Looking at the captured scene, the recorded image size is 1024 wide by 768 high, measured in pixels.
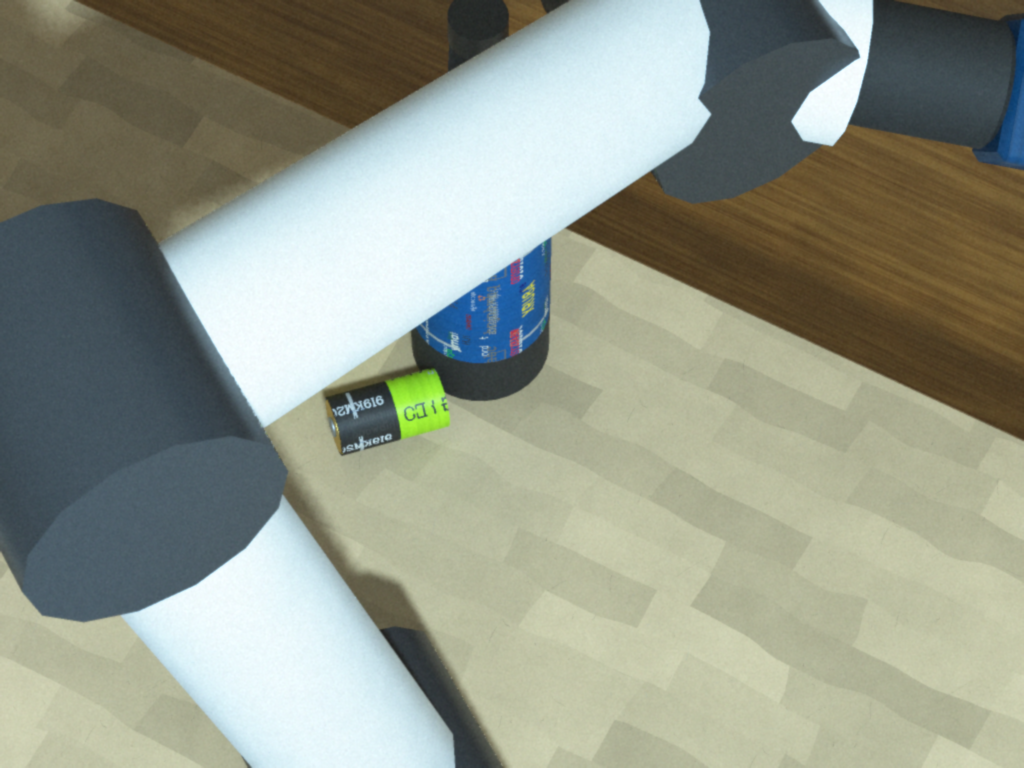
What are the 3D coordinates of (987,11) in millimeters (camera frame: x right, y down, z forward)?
(284, -223, 2387)

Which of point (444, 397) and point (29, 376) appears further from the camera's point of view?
point (444, 397)

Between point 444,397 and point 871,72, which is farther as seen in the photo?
point 444,397

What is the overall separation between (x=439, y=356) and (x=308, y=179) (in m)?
0.579

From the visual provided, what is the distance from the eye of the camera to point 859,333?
2744mm

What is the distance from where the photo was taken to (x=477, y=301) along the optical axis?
2.093 m

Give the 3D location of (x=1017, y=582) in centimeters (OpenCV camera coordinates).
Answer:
(26.9, 10.5, 212.3)

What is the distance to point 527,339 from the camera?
214.4 centimetres

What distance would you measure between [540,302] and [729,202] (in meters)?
0.591

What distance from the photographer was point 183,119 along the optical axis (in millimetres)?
2277

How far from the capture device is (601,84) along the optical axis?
5.568 ft

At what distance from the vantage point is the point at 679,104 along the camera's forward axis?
1737 millimetres

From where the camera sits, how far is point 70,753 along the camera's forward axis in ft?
6.788

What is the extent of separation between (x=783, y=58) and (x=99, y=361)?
1.428ft

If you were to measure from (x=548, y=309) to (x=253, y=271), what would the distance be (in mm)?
642

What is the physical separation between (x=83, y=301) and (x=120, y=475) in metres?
0.073

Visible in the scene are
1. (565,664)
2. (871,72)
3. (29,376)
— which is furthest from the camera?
(565,664)

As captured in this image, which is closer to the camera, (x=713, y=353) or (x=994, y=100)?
(x=994, y=100)

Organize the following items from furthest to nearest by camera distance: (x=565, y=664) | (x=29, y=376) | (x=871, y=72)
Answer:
1. (x=565, y=664)
2. (x=871, y=72)
3. (x=29, y=376)

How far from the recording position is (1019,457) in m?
2.163

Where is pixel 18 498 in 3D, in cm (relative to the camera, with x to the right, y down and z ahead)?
(-17.8, 4.1, 144.1)

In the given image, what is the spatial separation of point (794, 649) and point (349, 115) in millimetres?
874

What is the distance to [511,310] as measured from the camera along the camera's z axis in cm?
210.8
